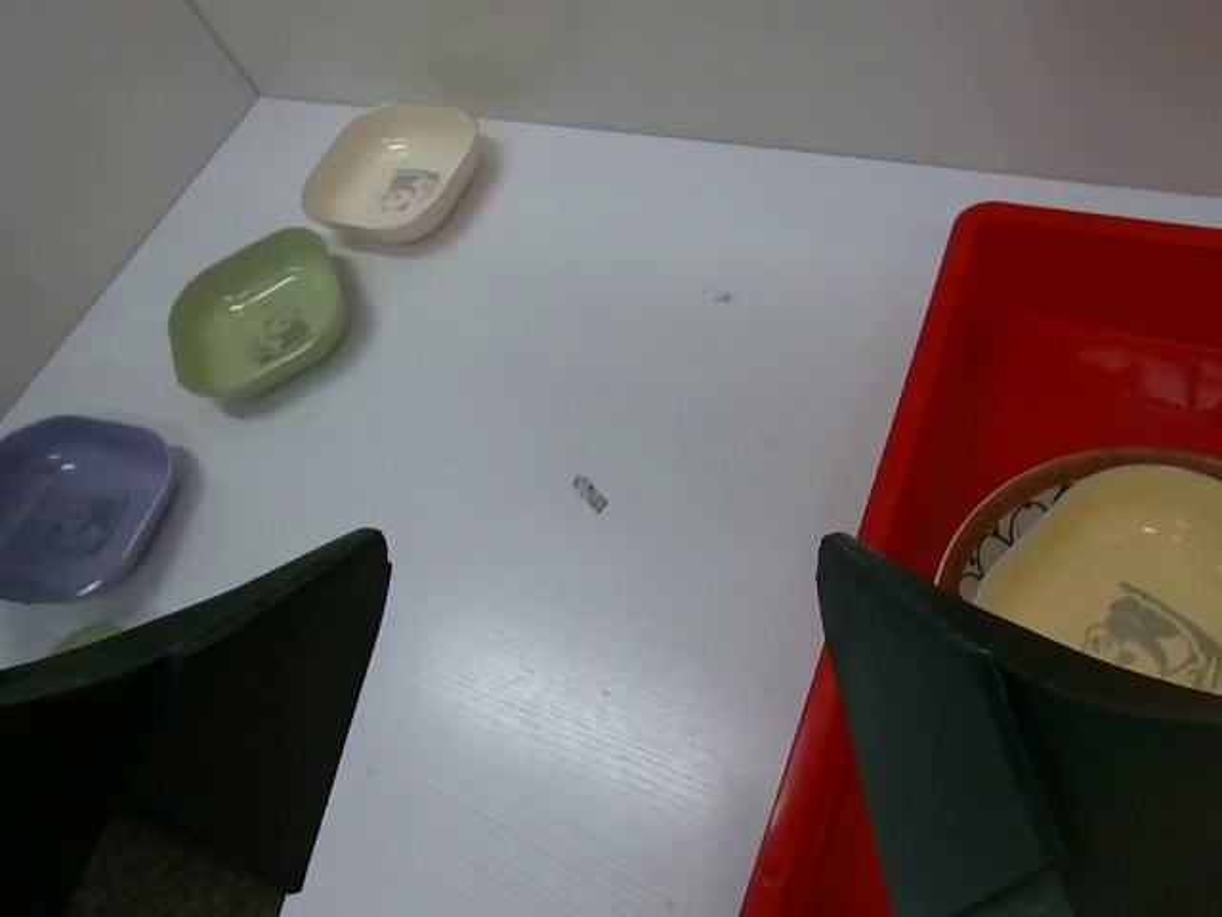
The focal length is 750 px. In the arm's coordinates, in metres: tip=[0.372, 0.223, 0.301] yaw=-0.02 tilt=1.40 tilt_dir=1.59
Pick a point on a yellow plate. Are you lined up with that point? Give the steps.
Yellow plate: pixel (1127, 574)
Spot straight below the gripper: (754, 755)
Offset right in the picture ≈ 0.185 m
Offset up in the picture ≈ 0.070 m
Picture right, in the arm's axes = (cos(yaw), sin(yaw)) = (cos(-0.02), sin(-0.02)) = (1.000, -0.020)
Picture up, in the arm's axes = (-sin(yaw), cos(yaw)) = (0.020, 1.000)
Move = offset right × picture right + offset up × picture up = 0.185 × (1.000, -0.020) + 0.070 × (0.020, 1.000) = (0.186, 0.066) m
Target = tip + move = (0.372, 0.223) + (0.186, 0.066) = (0.558, 0.289) m
Distance to move = √(0.186² + 0.066²) = 0.197 m
Lined up (within 0.02 m)? 0.197 ≥ 0.02, so no
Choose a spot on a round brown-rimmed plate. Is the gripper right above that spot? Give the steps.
Round brown-rimmed plate: pixel (993, 505)
Spot straight below the gripper: (754, 755)
Offset right in the picture ≈ 0.132 m
Offset up in the picture ≈ 0.107 m
Picture right, in the arm's axes = (cos(yaw), sin(yaw)) = (cos(-0.02), sin(-0.02)) = (1.000, -0.020)
Picture up, in the arm's axes = (-sin(yaw), cos(yaw)) = (0.020, 1.000)
Move = offset right × picture right + offset up × picture up = 0.132 × (1.000, -0.020) + 0.107 × (0.020, 1.000) = (0.134, 0.104) m
Target = tip + move = (0.372, 0.223) + (0.134, 0.104) = (0.506, 0.327) m
Distance to move = √(0.134² + 0.104²) = 0.170 m
Lined up (within 0.02 m)? 0.170 ≥ 0.02, so no
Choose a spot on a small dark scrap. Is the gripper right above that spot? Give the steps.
Small dark scrap: pixel (590, 493)
Spot straight below the gripper: (754, 755)
Offset right in the picture ≈ -0.090 m
Offset up in the picture ≈ 0.158 m
Picture right, in the arm's axes = (cos(yaw), sin(yaw)) = (cos(-0.02), sin(-0.02)) = (1.000, -0.020)
Picture up, in the arm's axes = (-sin(yaw), cos(yaw)) = (0.020, 1.000)
Move = offset right × picture right + offset up × picture up = -0.090 × (1.000, -0.020) + 0.158 × (0.020, 1.000) = (-0.087, 0.160) m
Target = tip + move = (0.372, 0.223) + (-0.087, 0.160) = (0.285, 0.383) m
Distance to move = √((-0.087)² + 0.160²) = 0.182 m
Lined up (within 0.02 m)? 0.182 ≥ 0.02, so no
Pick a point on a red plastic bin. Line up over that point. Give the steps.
Red plastic bin: pixel (1070, 327)
Spot straight below the gripper: (754, 755)
Offset right in the picture ≈ 0.207 m
Offset up in the picture ≈ 0.230 m
Picture right, in the arm's axes = (cos(yaw), sin(yaw)) = (cos(-0.02), sin(-0.02)) = (1.000, -0.020)
Picture up, in the arm's axes = (-sin(yaw), cos(yaw)) = (0.020, 1.000)
Move = offset right × picture right + offset up × picture up = 0.207 × (1.000, -0.020) + 0.230 × (0.020, 1.000) = (0.212, 0.226) m
Target = tip + move = (0.372, 0.223) + (0.212, 0.226) = (0.584, 0.449) m
Distance to move = √(0.212² + 0.226²) = 0.310 m
Lined up before moving (within 0.02 m)? 0.310 ≥ 0.02, so no
